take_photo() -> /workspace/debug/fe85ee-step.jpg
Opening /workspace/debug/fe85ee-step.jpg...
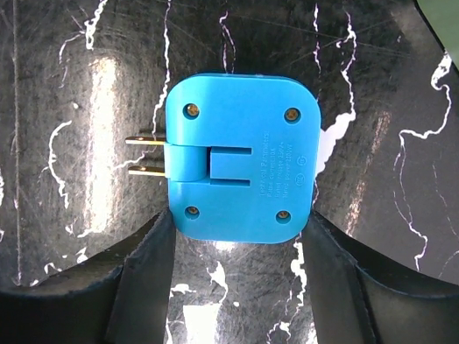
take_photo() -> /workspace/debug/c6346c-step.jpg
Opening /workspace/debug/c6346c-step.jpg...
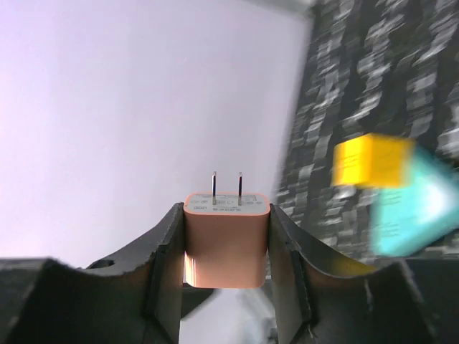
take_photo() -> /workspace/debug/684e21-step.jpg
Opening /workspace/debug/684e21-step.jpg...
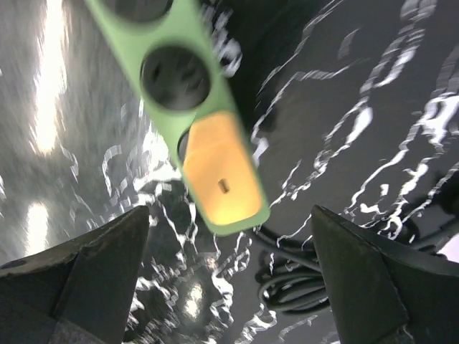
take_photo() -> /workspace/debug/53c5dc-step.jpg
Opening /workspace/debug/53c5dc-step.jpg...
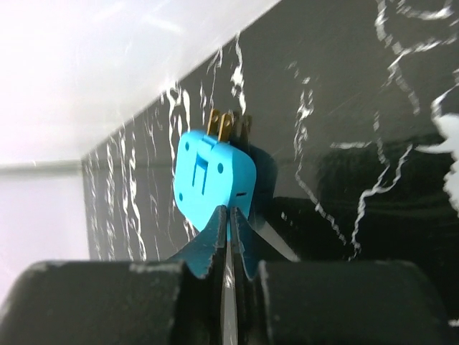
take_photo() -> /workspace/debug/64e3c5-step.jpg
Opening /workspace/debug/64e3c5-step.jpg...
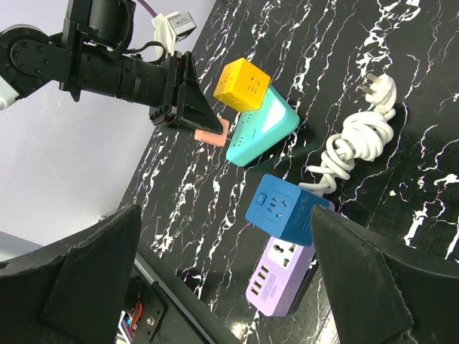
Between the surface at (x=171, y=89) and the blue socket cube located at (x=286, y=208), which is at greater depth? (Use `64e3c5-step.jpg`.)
The surface at (x=171, y=89).

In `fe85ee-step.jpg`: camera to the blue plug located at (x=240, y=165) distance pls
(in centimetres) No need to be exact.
12 cm.

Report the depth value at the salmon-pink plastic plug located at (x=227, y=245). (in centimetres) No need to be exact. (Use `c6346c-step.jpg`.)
13 cm.

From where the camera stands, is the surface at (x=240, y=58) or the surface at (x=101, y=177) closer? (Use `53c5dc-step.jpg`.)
The surface at (x=240, y=58).

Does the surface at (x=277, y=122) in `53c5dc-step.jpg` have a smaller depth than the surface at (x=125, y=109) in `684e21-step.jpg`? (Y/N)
Y.

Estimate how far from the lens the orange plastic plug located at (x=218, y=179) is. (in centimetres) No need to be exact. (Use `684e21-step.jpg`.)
13 cm.

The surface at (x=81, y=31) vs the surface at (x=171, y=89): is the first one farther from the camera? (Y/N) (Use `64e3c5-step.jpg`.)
N.

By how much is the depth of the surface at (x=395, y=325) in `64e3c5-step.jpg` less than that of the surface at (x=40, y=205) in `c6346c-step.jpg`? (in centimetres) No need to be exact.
54 cm.

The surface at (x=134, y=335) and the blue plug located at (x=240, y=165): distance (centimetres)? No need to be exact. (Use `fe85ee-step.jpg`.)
6 cm.

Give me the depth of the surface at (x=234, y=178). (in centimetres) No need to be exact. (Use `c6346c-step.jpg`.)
74 cm.

